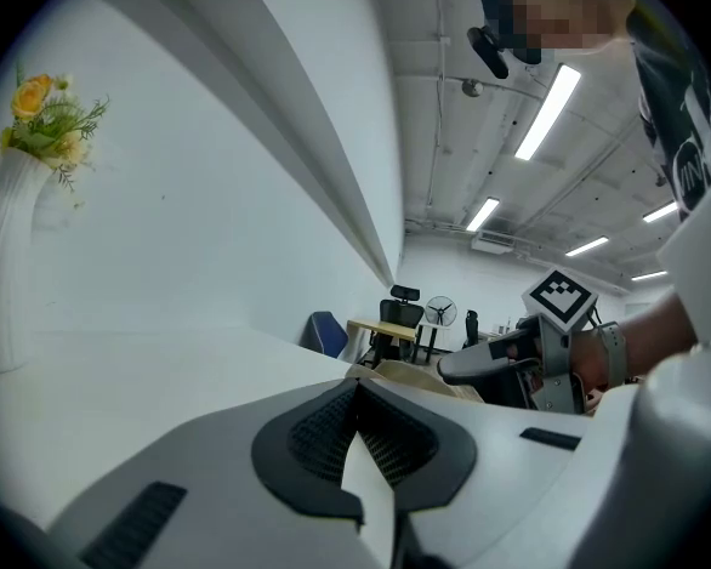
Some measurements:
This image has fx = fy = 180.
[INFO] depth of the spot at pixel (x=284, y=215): 25.6in
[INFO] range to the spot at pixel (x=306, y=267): 34.4in
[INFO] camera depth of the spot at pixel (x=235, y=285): 19.6in
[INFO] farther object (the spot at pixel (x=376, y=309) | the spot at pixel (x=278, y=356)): The spot at pixel (x=376, y=309)
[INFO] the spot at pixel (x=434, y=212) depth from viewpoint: 157.1in
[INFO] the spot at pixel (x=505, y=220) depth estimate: 142.3in
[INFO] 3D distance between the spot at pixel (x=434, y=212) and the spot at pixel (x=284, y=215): 166.5in
